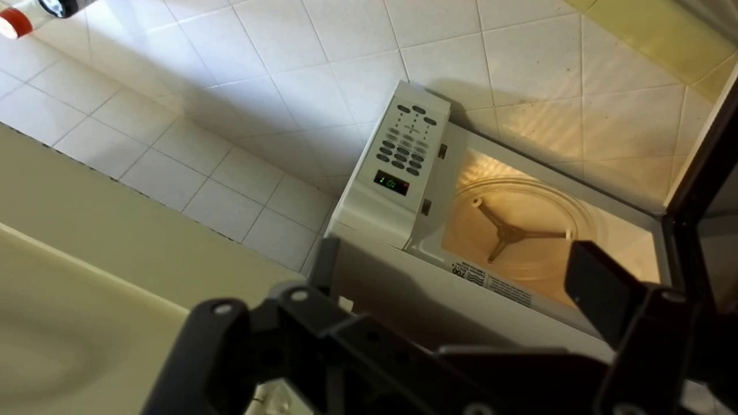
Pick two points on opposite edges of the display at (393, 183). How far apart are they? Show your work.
Actual size: about 3.8 cm
Edge pixels: (376, 175), (407, 190)
Apparent size = sqrt((407 - 376)^2 + (190 - 175)^2) = 34 px
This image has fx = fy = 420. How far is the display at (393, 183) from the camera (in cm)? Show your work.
Distance from the camera = focal length * actual size / apparent size = 420 * 3.8 / 34 = 46.9 cm
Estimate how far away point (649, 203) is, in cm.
61.6
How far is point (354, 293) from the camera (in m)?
0.543
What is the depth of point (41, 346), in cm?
30.3
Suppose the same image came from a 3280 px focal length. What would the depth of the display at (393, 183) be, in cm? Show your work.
Distance from the camera = focal length * actual size / apparent size = 3280 * 3.8 / 34 = 366.6 cm
